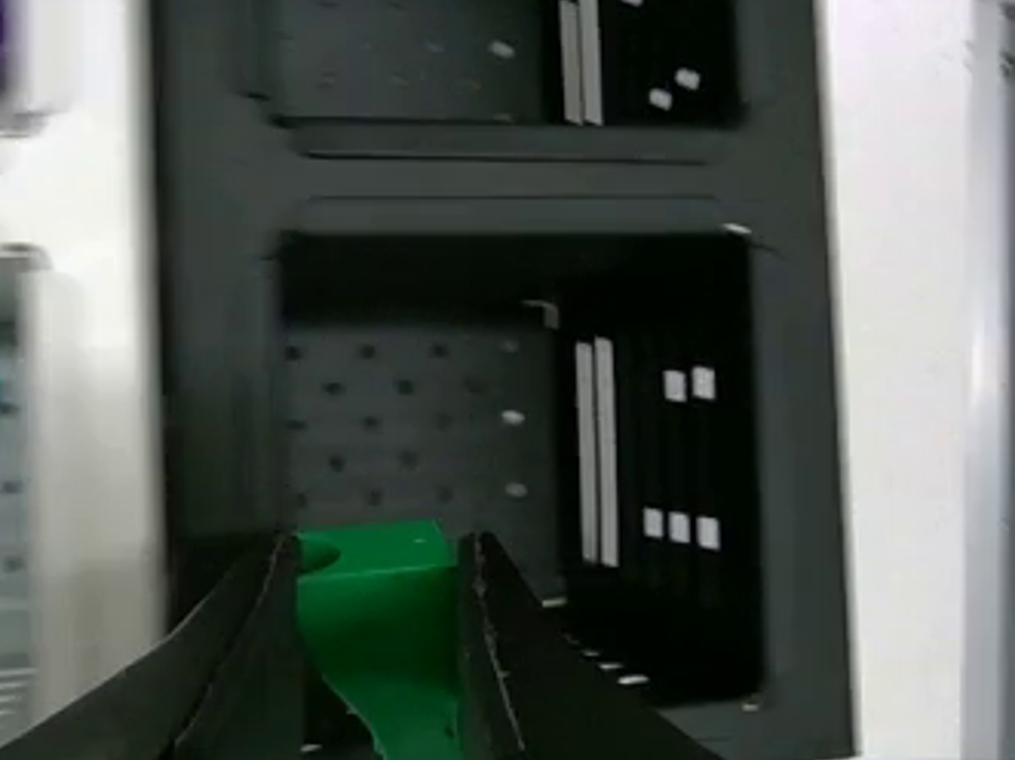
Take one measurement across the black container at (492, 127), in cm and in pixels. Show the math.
Physical span ≈ 10.3 cm
Edge pixels: (163, 221), (822, 200)
Apparent span = √((822 - 163)² + (221 - 200)²) = 659 px
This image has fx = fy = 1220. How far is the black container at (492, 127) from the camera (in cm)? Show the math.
Distance from the camera = focal length × physical span / apparent span = 1220 × 10.3 / 659 = 19.1 cm
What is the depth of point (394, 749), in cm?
14.6
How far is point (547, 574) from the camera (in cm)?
29.3
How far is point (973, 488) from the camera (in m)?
0.366
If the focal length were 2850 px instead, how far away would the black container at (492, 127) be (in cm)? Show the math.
Distance from the camera = focal length × physical span / apparent span = 2850 × 10.3 / 659 = 44.5 cm
